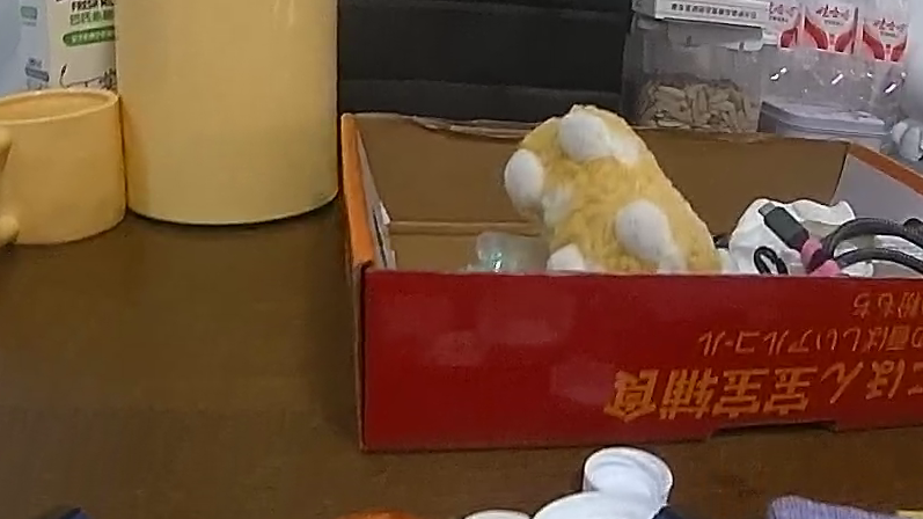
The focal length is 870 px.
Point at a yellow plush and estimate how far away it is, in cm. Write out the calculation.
Location: (585, 176)
Endpoints: (547, 243), (667, 177)
Apparent size = √((667 - 547)² + (243 - 177)²) = 137 px
Real size ≈ 5.1 cm
Depth = focal length · real size / apparent size = 870 · 5.1 / 137 = 32.4 cm
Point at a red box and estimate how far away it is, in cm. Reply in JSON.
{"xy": [463, 359], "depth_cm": 28.7}
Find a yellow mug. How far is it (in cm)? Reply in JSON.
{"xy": [38, 172], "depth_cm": 46.9}
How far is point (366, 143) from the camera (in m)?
0.484
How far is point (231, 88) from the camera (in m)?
0.484
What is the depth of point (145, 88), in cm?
49.1
